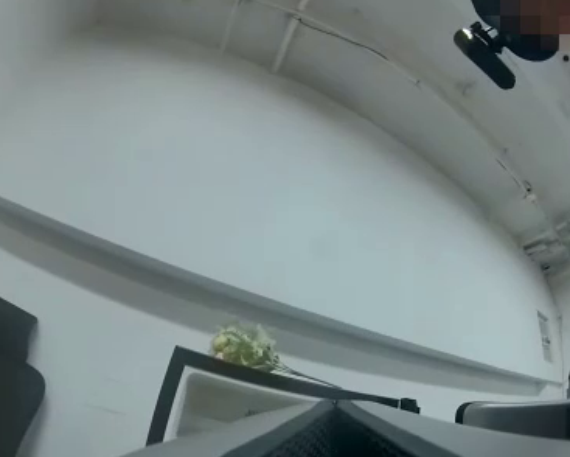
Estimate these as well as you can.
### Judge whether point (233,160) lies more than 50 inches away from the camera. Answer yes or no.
no

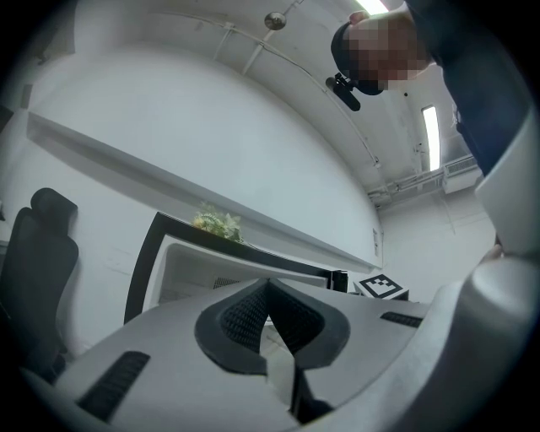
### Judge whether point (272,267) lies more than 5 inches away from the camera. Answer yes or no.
yes

